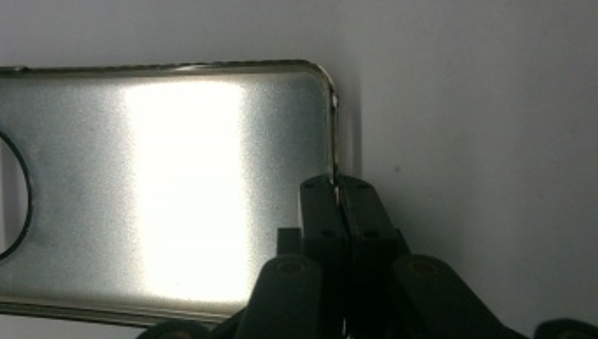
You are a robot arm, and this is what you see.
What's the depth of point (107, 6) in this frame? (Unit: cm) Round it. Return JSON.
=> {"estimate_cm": 14}
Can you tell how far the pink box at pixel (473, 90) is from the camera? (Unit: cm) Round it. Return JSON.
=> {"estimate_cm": null}
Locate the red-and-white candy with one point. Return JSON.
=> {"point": null}
